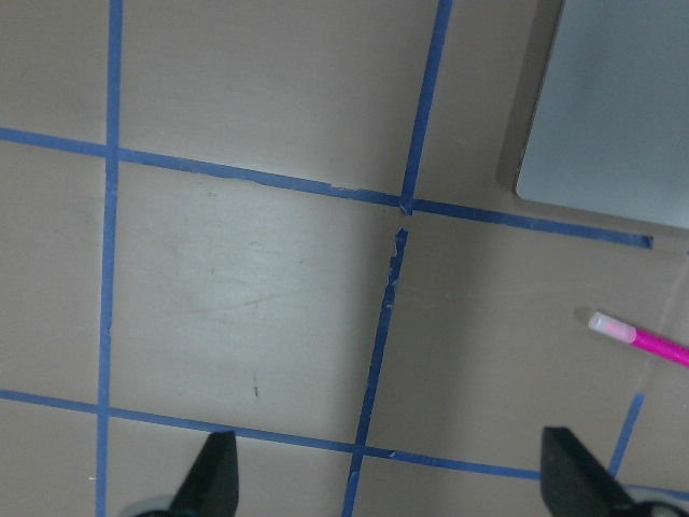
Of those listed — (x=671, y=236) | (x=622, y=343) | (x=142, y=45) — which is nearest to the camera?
(x=142, y=45)

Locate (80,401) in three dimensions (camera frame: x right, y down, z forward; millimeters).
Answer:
(-248, 131, 464)

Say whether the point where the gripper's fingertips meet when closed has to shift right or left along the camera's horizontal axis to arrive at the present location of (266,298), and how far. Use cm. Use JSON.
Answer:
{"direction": "left", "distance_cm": 8.2}

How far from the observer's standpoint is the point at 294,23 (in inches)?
14.60

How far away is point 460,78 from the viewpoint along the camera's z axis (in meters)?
0.379

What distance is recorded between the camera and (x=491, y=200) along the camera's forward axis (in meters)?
0.405

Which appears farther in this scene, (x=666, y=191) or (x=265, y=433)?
(x=265, y=433)

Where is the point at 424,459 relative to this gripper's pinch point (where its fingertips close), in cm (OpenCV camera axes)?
(6.1, 13.1, 31.3)

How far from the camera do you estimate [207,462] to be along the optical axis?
0.412ft

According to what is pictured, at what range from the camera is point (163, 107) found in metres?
0.390

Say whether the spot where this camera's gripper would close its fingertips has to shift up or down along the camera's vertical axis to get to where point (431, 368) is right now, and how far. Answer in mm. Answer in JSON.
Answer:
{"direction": "down", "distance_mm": 40}

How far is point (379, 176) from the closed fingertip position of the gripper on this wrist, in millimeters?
272

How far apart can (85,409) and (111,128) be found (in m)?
0.260

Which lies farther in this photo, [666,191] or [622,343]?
[622,343]

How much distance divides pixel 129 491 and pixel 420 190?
404mm

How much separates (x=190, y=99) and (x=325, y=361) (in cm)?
24.6

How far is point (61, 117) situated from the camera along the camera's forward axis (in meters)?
0.394

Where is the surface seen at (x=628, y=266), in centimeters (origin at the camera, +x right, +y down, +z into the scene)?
(23.5, 0.5, 41.8)

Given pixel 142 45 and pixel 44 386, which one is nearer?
pixel 142 45

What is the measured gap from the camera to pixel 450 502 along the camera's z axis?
486 millimetres

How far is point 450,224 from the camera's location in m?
0.411

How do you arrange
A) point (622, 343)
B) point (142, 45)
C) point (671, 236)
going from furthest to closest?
point (622, 343), point (671, 236), point (142, 45)

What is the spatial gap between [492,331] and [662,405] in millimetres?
176

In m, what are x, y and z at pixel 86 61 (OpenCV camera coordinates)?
(-0.200, -0.152, 0.382)

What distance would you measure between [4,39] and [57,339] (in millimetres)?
249

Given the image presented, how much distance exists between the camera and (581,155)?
0.385 metres

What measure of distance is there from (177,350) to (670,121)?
0.444m
